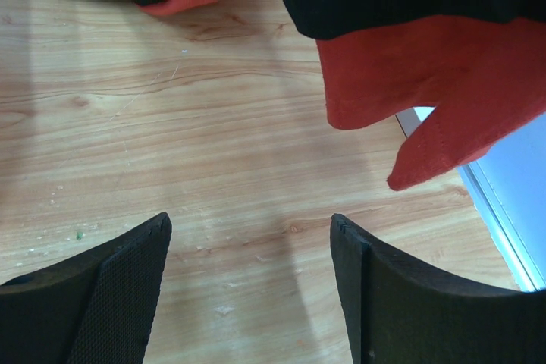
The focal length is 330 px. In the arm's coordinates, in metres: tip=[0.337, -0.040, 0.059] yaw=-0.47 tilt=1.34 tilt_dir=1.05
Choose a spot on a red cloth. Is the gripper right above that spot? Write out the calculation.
Red cloth: at (491, 71)
Spot straight below the gripper: (236, 250)
Error right in the image ≈ 0.048 m
Error up in the image ≈ 0.016 m
Image right, in the arm's axes = (cos(yaw), sin(yaw)) = (cos(-0.47), sin(-0.47)) = (0.892, -0.453)
Image up, in the arm's axes = (-sin(yaw), cos(yaw)) = (0.453, 0.892)
Move = error right × image right + error up × image up = 0.048 × (0.892, -0.453) + 0.016 × (0.453, 0.892) = (0.050, -0.007) m
Goal = tip + move = (0.337, -0.040) + (0.050, -0.007) = (0.387, -0.047) m
Distance to move = √(0.050² + (-0.007)²) = 0.050 m
Lined up (within 0.02 m)? 0.050 ≥ 0.02, so no
